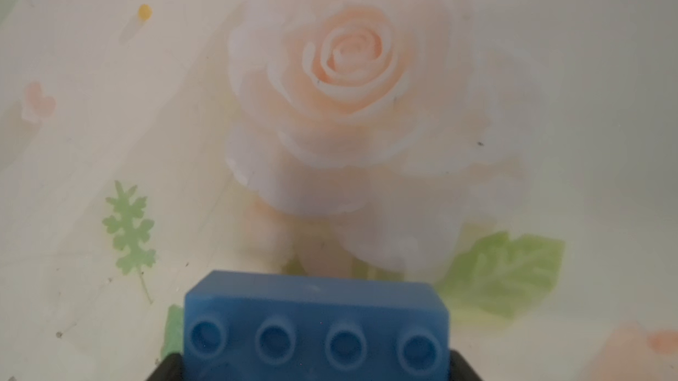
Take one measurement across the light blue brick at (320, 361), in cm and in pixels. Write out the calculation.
Physical size ≈ 6.1 cm
Endpoints: (184, 353), (448, 369)
Apparent size = √((448 − 184)² + (369 − 353)²) = 264 px
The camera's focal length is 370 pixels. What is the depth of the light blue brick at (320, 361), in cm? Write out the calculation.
Depth = focal length × physical size / apparent size = 370 × 6.1 / 264 = 8.5 cm
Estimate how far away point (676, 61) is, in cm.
12.8
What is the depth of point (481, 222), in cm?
13.6
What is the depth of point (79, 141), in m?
0.158
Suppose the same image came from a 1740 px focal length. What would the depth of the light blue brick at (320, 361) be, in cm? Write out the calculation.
Depth = focal length × physical size / apparent size = 1740 × 6.1 / 264 = 40.2 cm
